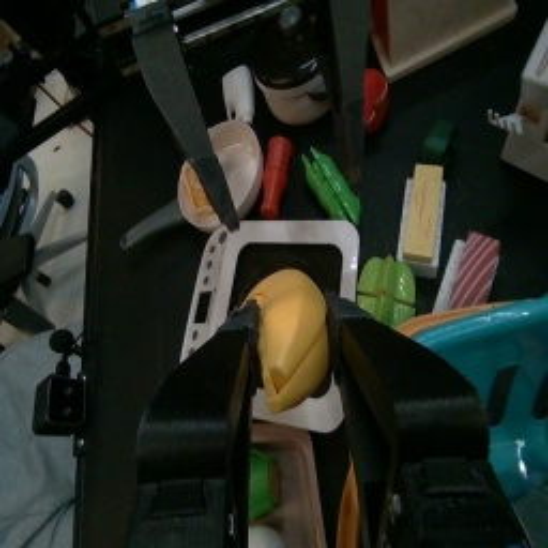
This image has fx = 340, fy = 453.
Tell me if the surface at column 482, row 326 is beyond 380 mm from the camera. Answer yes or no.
no

